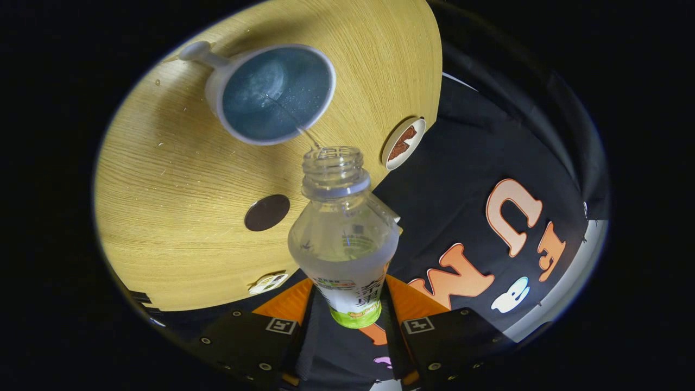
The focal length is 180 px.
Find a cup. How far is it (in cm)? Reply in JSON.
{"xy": [270, 92], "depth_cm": 13.7}
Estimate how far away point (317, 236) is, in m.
0.082
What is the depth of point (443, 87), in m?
0.661
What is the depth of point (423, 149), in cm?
67.0
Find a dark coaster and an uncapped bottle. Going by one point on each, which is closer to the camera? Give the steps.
Dark coaster: pixel (267, 212), depth: about 35.4 cm
Uncapped bottle: pixel (344, 238), depth: about 8.0 cm
Comparison: 8.0 < 35.4
Closer to the camera: uncapped bottle
